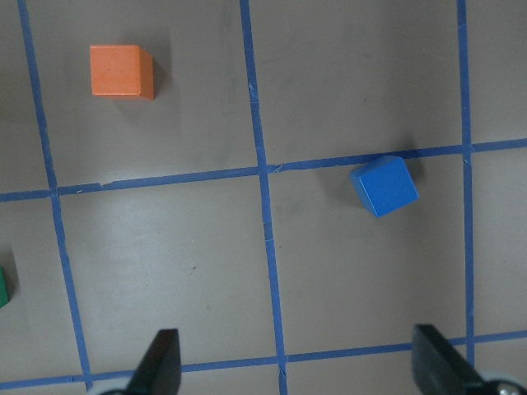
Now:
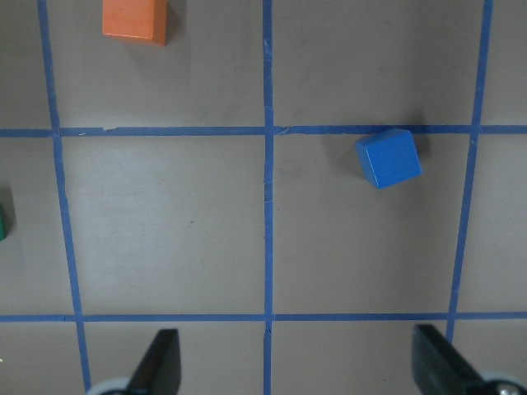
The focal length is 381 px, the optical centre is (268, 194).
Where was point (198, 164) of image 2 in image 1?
[196, 209]
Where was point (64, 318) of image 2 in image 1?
[73, 379]
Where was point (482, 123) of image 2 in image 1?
[472, 141]
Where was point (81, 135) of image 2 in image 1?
[78, 192]
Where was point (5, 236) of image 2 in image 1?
[9, 299]
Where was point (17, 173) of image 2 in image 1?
[18, 235]
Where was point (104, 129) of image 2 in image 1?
[101, 184]
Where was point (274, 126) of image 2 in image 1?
[267, 165]
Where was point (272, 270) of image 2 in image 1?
[279, 309]
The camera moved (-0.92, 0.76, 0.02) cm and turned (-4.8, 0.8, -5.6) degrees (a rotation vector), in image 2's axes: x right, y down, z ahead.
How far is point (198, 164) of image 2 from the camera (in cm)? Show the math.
In image 1: (196, 209)
Lens distortion: small
Without the rotation = (196, 209) rotated by (4.8, -0.8, 5.6) degrees = (191, 170)
Disparity in x = 191 − 198 = -7 px, too small to triangulate
Estimated depth ≈ 44.8 cm
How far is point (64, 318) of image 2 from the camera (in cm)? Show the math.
In image 1: (73, 379)
Lens distortion: small
Without the rotation = (73, 379) rotated by (4.8, -0.8, 5.6) degrees = (58, 323)
Disparity in x = 58 − 64 = -6 px, too small to triangulate
Estimated depth ≈ 49.4 cm
